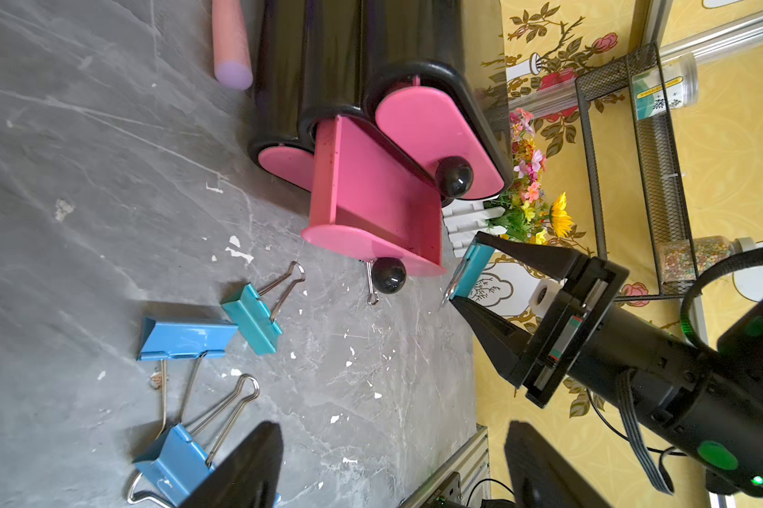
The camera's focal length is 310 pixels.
1. Find the true width of the black knob at pixel (452, 172). [centimetres] Digits only.
2.8
